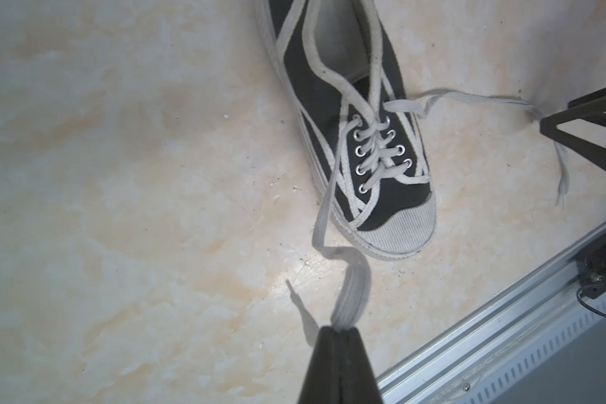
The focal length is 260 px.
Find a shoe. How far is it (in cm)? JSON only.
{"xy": [389, 175], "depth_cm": 20.4}
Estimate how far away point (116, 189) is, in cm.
19.8
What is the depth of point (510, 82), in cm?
27.0
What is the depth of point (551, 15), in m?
0.269
